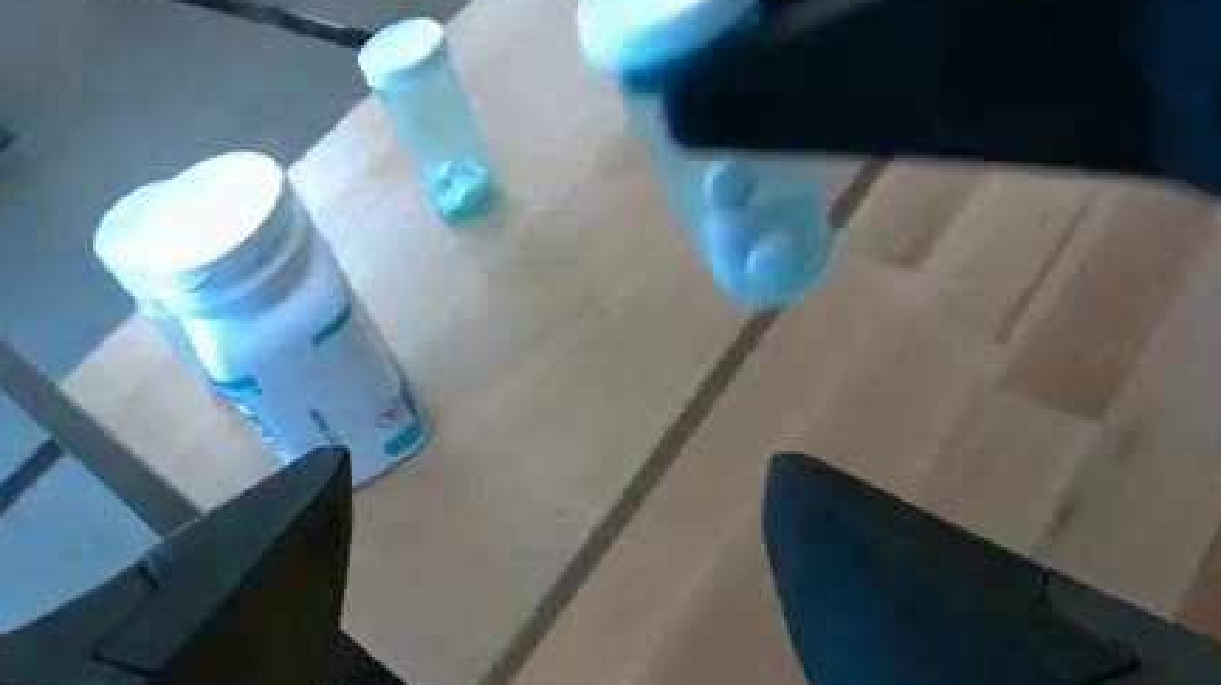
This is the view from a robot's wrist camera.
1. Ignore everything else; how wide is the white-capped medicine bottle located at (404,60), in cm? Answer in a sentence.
In reality, the white-capped medicine bottle located at (404,60) is 2.3 centimeters wide.
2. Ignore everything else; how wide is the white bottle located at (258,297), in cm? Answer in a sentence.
In reality, the white bottle located at (258,297) is 3.7 centimeters wide.
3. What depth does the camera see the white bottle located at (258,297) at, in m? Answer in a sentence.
Measured from the camera, the white bottle located at (258,297) is 0.195 meters away.
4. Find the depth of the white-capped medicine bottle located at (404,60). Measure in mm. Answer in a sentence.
The white-capped medicine bottle located at (404,60) lies at roughly 265 millimeters from the camera.
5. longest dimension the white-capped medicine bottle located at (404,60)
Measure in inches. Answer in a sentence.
The longest measurement of the white-capped medicine bottle located at (404,60) is around 2.6 inches.
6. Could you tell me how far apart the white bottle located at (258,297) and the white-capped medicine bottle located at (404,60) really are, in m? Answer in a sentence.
The white-capped medicine bottle located at (404,60) lies at a distance from the white bottle located at (258,297) of about 0.103 meters.
